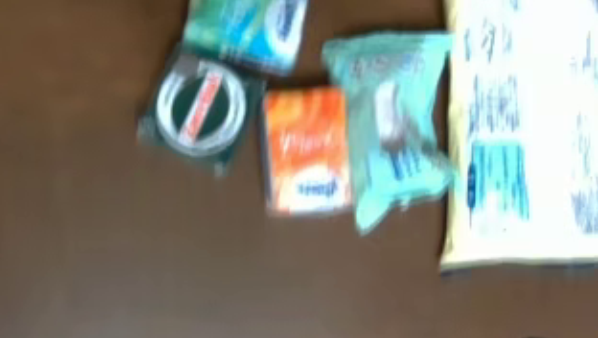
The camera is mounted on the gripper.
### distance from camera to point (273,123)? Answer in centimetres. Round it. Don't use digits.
thirty-nine centimetres

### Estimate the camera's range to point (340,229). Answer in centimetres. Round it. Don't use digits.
forty-two centimetres

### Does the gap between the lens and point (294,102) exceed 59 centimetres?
no

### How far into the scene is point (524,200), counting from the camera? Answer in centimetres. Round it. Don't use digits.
forty-one centimetres

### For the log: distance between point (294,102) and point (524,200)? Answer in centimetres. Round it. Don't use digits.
fifteen centimetres

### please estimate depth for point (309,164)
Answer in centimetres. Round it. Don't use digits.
thirty-nine centimetres

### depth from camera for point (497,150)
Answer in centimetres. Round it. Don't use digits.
forty-one centimetres

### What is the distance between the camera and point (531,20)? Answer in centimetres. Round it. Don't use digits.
forty-one centimetres

